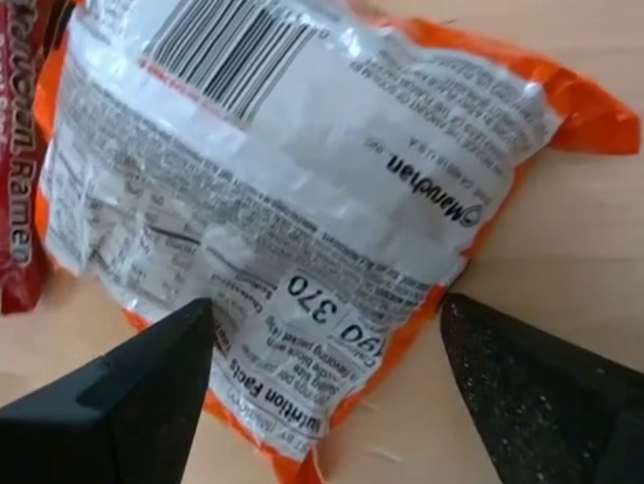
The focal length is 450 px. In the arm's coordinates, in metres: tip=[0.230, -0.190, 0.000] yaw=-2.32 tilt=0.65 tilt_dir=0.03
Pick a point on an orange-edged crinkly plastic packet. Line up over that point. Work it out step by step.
Orange-edged crinkly plastic packet: at (299, 137)
Where the gripper would land: (335, 316)
Offset right in the image ≈ 0.006 m, after correcting for the viewing angle (in raw pixels, the point is left of the landing spot)
Offset up in the image ≈ 0.034 m
Image right, in the arm's axes = (cos(yaw), sin(yaw)) = (cos(-2.32), sin(-2.32)) = (-0.681, -0.732)
Image up, in the arm's axes = (-sin(yaw), cos(yaw)) = (0.732, -0.681)
Move = offset right * image right + offset up * image up = 0.006 * (-0.681, -0.732) + 0.034 * (0.732, -0.681) = (0.021, -0.028) m
Target = tip + move = (0.230, -0.190) + (0.021, -0.028) = (0.251, -0.218) m
Length of the move = sqrt(0.021^2 + (-0.028)^2) = 0.035 m
Lined up to begin with (within 0.02 m)? 0.035 >= 0.02, so no
